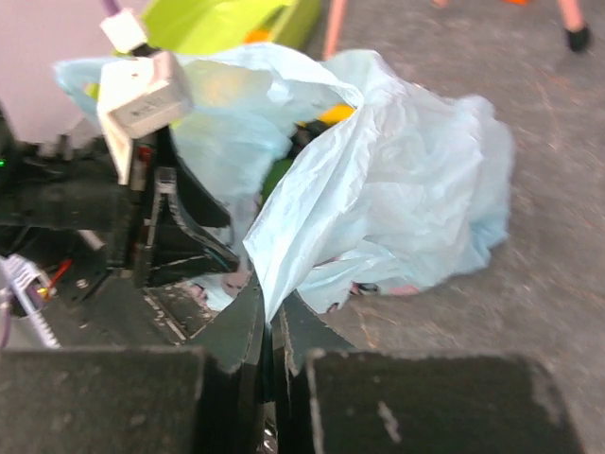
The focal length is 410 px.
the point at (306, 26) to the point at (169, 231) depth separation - 0.30 meters.
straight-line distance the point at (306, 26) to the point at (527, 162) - 0.34 meters.
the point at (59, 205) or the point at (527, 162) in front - The point at (59, 205).
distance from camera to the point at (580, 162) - 0.38 meters.
